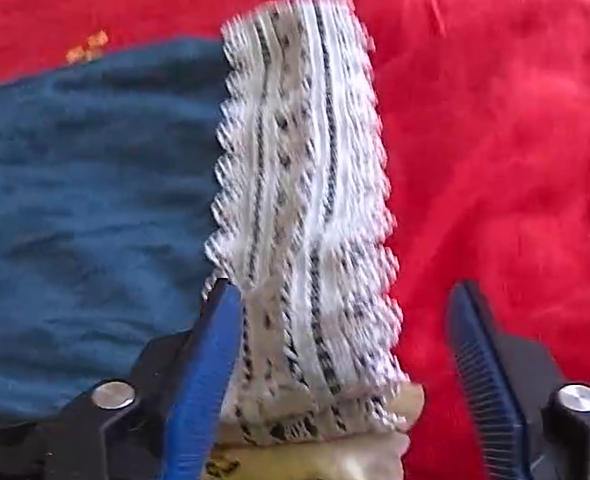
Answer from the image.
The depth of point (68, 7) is 41 centimetres.
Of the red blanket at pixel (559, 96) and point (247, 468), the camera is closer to point (247, 468).
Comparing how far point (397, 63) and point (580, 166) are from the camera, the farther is point (397, 63).
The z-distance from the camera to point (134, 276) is 21 centimetres.
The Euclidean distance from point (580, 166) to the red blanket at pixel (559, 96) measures 4 centimetres.
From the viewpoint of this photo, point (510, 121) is 21 centimetres away.
